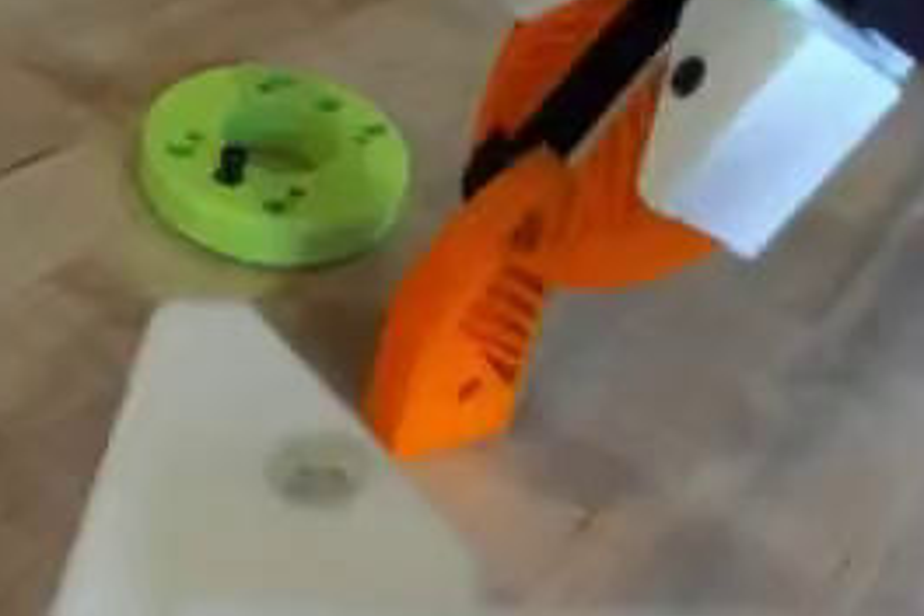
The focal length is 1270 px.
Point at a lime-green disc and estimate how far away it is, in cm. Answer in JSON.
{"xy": [271, 159], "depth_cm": 44.3}
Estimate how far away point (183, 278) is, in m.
0.396
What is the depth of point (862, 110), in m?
0.279
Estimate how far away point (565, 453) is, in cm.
37.9
